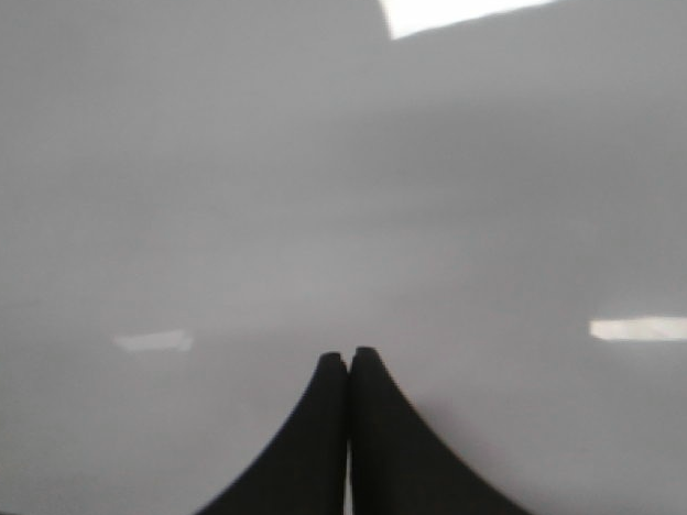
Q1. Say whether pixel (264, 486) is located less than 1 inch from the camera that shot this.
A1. No

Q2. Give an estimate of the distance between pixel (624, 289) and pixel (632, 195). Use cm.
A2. About 3.1 centimetres.

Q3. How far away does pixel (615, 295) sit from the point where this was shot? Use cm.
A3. It's 17.3 centimetres away.

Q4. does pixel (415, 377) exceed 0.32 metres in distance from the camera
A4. No

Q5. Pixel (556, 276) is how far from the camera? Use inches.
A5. It's roughly 7.0 inches from the lens.

